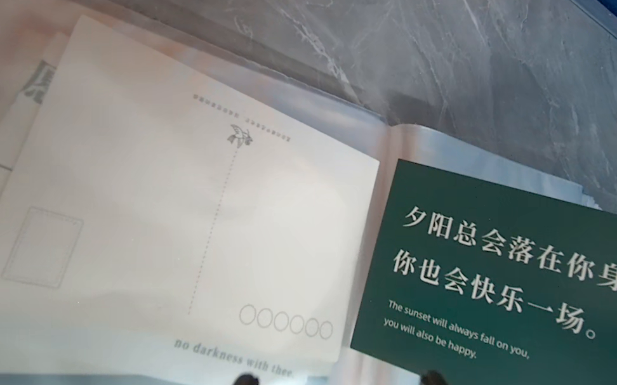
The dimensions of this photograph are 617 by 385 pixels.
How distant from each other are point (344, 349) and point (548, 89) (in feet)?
0.85

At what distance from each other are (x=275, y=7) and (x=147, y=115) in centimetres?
8.6

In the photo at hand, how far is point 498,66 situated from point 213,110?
221mm

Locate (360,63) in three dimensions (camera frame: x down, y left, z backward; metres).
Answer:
(-0.069, -0.030, -0.235)

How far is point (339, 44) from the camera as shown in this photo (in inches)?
8.97

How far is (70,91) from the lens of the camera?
153 millimetres

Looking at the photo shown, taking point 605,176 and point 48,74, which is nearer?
point 48,74

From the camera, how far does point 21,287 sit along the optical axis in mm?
145

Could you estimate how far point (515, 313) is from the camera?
19.2cm

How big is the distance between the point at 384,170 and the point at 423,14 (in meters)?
0.11

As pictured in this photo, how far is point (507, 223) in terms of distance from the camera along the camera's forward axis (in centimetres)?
19.6

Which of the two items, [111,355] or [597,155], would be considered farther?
[597,155]

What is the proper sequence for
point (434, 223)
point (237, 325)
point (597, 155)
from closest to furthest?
point (237, 325) → point (434, 223) → point (597, 155)

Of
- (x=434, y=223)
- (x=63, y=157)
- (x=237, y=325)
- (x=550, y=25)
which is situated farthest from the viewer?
(x=550, y=25)

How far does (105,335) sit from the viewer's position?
0.513 feet

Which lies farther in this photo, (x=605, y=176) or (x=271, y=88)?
(x=605, y=176)

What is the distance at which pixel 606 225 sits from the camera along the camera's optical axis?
7.19 inches

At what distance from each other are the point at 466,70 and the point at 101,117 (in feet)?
0.74

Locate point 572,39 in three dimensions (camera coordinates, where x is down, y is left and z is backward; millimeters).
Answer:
(-127, -233, -348)

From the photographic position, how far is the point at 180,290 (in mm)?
167

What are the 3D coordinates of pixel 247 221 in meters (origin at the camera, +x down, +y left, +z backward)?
(0.010, 0.024, -0.181)

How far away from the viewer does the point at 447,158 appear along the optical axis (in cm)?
23.4

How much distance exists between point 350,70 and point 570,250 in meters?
0.14
